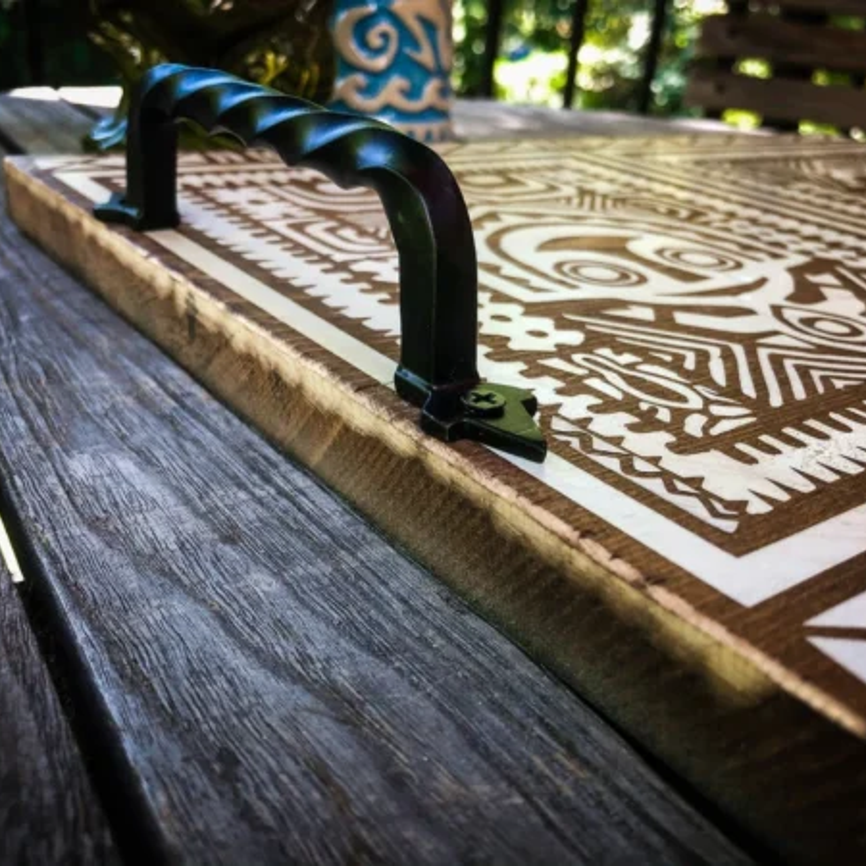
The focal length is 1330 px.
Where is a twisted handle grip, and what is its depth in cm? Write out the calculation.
Position in the image: (405, 210)
Edges: (154, 68), (543, 441)
Size in pixels = sqrt((543 - 154)^2 + (441 - 68)^2) = 539 px
Physical size: about 12.5 cm
Depth = focal length * physical size / size in pixels = 1330 * 12.5 / 539 = 30.8 cm
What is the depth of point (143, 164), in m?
0.433
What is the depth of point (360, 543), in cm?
31.3
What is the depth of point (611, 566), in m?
0.271
